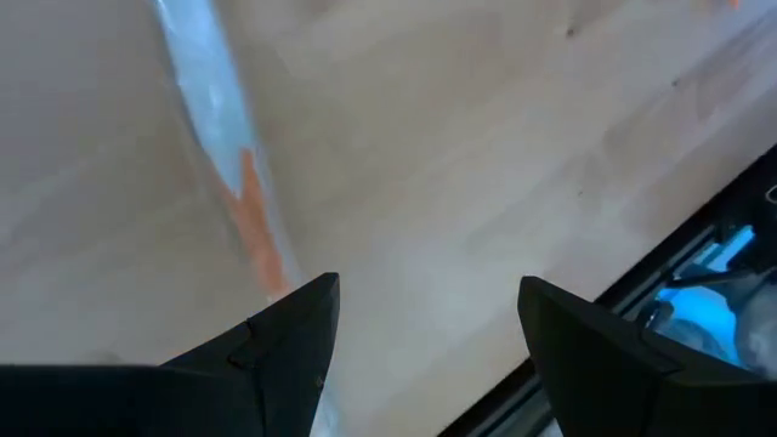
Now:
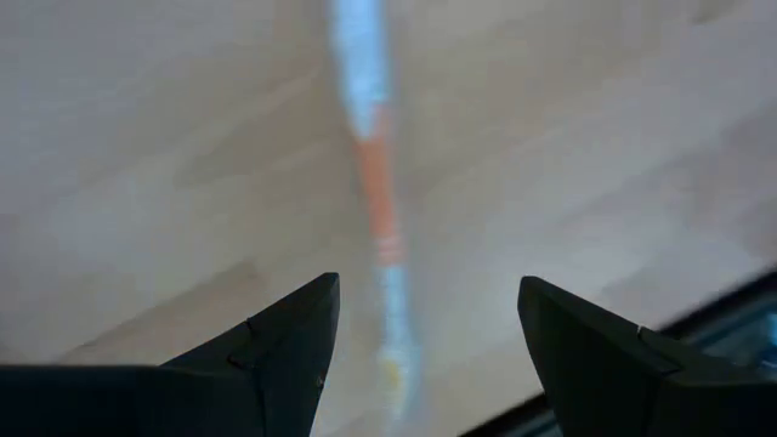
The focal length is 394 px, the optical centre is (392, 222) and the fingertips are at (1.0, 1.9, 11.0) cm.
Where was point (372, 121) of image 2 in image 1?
[243, 170]
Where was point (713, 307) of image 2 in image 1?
[619, 285]
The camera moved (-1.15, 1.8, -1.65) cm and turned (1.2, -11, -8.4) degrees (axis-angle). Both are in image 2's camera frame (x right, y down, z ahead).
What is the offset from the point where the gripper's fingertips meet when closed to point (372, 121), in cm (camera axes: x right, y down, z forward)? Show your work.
In image 1: (243, 170)
Lens distortion: small
With the camera's turn undone = (243, 170) rotated by (-1.2, 11, 8.4) degrees = (333, 166)
Shift in y = 166 − 121 = 45 px
Pixels from centre = 166 − 222 = -56 px
Depth = (focal length × move down − pixels from centre × move ahead) ÷ shift = (394 × 1.8 − (-56) × (-1.65)) ÷ 45 = (709.2 − 92.4) ÷ 45 = 616.8 ÷ 45 = 13.7 cm
Right of the camera = (x − centre x) × depth ÷ focal length = (372 − 392) × 13.7 ÷ 394 = -0.7 cm
Down from the camera = (y − centre y) × depth ÷ focal length = (121 − 222) × 13.7 ÷ 394 = -3.5 cm
Offset = (right, down, depth) − fingertips = (-0.7, -3.5, 13.7) − (1.0, 1.9, 11.0) = (-1.7, -5.4, 2.7) cm
Would the fingertips close on that exact spot? no
